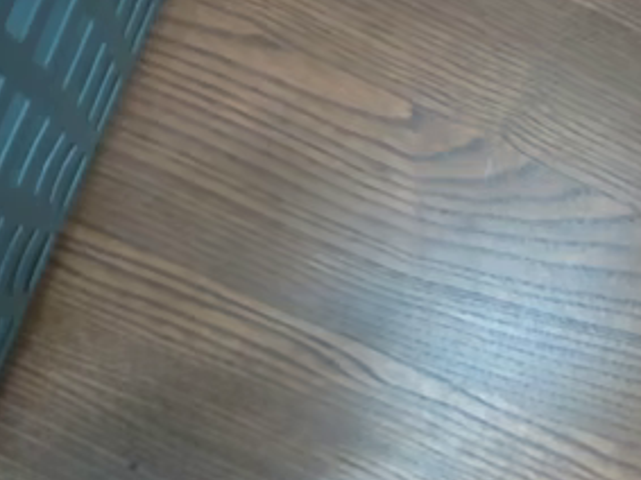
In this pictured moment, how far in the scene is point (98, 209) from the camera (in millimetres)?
374

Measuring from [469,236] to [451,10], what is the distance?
11.9 cm

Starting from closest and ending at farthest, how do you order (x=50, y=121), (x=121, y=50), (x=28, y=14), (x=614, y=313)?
(x=28, y=14) → (x=50, y=121) → (x=121, y=50) → (x=614, y=313)

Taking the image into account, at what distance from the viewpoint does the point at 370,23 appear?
38.7 centimetres

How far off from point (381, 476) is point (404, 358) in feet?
0.20

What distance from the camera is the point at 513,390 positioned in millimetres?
363

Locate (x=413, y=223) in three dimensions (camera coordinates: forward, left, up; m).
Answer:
(0.374, -0.048, 0.008)

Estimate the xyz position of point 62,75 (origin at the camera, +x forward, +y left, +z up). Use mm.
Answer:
(280, 90, 57)

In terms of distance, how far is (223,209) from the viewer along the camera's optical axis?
0.38m

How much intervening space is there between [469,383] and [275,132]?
160 millimetres

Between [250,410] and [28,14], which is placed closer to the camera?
[28,14]

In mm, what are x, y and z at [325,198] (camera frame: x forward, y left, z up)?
(376, -4, 20)

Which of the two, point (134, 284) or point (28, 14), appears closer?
point (28, 14)

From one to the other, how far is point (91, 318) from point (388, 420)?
0.15 metres

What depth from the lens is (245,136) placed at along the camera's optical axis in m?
0.38

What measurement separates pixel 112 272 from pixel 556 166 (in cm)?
23.0

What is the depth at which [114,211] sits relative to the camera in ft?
1.23

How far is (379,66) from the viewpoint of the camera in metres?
0.38

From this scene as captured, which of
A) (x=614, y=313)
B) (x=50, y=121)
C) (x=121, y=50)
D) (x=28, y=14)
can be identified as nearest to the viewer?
(x=28, y=14)

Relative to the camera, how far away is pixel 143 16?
356mm

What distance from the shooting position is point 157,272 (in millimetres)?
371

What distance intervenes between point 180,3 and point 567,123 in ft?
0.67
